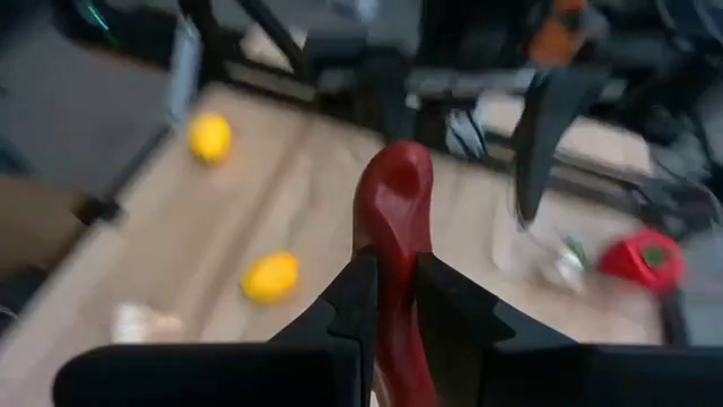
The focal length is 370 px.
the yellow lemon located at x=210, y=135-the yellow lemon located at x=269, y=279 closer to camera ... yellow lemon located at x=269, y=279
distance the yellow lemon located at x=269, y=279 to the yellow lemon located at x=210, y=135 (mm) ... 228
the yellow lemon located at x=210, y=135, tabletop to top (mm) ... 44
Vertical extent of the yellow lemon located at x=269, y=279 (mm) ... 49
